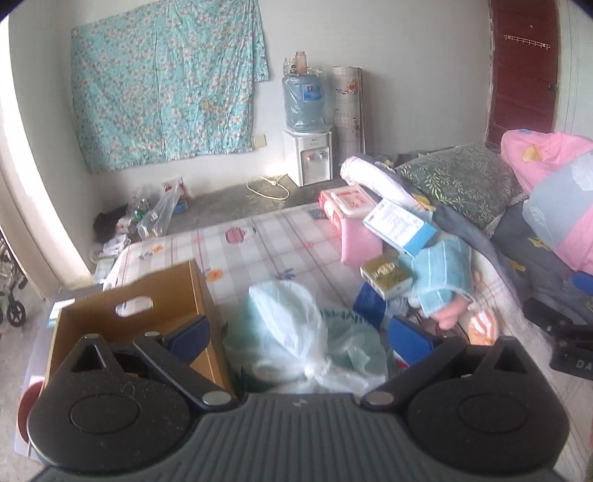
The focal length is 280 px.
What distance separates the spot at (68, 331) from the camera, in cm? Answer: 34.7 cm
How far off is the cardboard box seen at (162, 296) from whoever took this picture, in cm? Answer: 44.3 cm
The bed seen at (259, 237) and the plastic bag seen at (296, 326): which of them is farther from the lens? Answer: the bed
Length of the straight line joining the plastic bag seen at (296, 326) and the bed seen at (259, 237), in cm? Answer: 37.0 cm
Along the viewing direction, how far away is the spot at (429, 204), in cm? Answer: 53.6 cm
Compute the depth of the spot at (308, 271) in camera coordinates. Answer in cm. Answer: 55.1 cm
